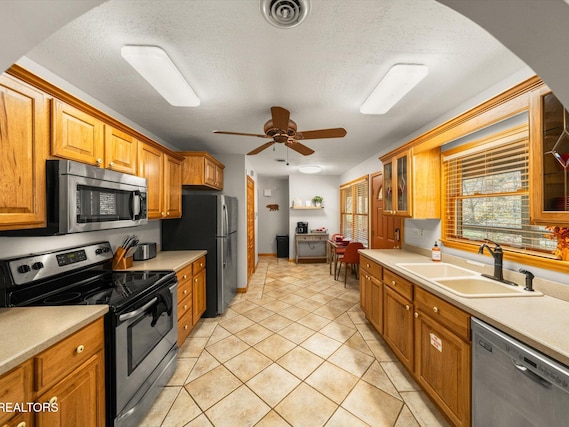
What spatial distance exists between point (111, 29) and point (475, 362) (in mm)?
2780

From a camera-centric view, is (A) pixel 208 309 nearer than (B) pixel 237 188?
Yes

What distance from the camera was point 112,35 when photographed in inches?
52.5

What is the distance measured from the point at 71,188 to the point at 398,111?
280 cm

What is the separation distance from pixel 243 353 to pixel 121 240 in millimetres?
1748

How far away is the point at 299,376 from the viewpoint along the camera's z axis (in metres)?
1.96

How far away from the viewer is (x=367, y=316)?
2.75m

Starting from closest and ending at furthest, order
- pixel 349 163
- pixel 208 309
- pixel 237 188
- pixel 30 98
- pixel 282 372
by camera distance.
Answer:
pixel 30 98, pixel 282 372, pixel 208 309, pixel 237 188, pixel 349 163

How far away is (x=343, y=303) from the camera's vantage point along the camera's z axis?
3470 mm

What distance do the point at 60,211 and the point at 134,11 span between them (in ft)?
3.92

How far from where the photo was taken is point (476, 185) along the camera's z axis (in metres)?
2.10

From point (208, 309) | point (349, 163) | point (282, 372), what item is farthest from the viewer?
point (349, 163)

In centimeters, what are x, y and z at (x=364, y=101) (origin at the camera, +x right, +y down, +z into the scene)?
(75, -104, 206)

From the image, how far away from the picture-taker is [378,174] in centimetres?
394

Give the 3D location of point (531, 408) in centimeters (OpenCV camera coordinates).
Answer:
(110, 86, 97)

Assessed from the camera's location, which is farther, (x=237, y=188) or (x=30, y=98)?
(x=237, y=188)

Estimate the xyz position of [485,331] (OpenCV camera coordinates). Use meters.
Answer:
(1.07, 0.63, 1.17)

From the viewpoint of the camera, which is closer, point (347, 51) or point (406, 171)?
point (347, 51)

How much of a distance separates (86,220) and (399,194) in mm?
2990

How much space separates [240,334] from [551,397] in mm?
2460

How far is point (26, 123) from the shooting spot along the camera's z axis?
1251 millimetres

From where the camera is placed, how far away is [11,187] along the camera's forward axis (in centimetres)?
119

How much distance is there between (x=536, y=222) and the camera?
48.8 inches
